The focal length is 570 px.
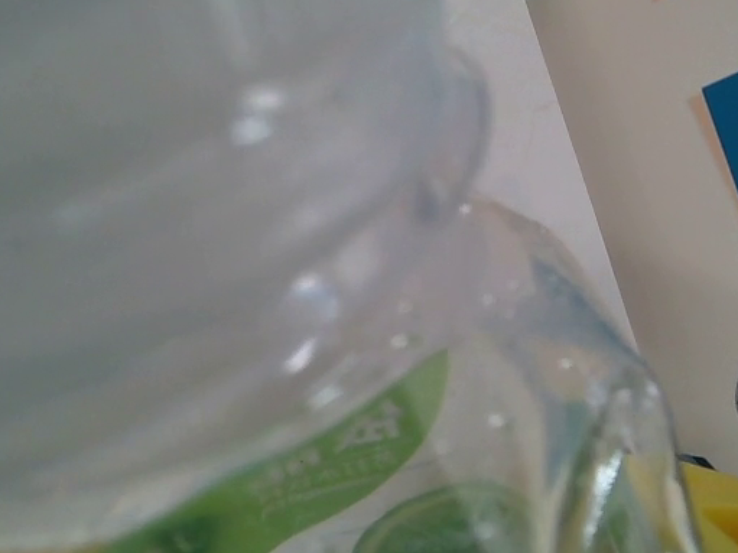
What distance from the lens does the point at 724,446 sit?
632 millimetres

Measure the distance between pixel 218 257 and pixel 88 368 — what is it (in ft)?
0.27

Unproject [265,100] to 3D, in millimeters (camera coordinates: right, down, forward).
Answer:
(-62, -105, 337)

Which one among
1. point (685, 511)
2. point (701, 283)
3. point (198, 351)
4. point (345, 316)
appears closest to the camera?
point (685, 511)

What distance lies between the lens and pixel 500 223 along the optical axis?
1.629ft

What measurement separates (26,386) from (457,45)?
0.45 metres

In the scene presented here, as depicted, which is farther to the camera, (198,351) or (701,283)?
(701,283)

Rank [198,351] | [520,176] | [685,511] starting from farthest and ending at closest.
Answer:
[520,176]
[198,351]
[685,511]

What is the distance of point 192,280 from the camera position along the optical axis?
0.935ft

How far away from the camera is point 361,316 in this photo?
328 mm

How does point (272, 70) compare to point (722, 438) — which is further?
point (722, 438)

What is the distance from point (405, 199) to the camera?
400 millimetres

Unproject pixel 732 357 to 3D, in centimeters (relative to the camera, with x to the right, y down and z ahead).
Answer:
(40.1, 8.9, 61.5)

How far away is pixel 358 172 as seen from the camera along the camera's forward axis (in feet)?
1.24

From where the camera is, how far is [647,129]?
64.9 cm

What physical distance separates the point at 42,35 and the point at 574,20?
63.2cm

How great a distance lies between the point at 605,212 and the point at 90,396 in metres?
0.62

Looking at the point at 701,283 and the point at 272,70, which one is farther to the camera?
the point at 701,283

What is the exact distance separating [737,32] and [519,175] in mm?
291

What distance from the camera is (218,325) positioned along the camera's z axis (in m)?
0.29

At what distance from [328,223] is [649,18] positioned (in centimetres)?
52.2

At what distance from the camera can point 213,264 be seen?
0.29 metres

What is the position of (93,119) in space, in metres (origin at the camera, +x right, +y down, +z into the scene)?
(-0.132, -0.076, 0.271)
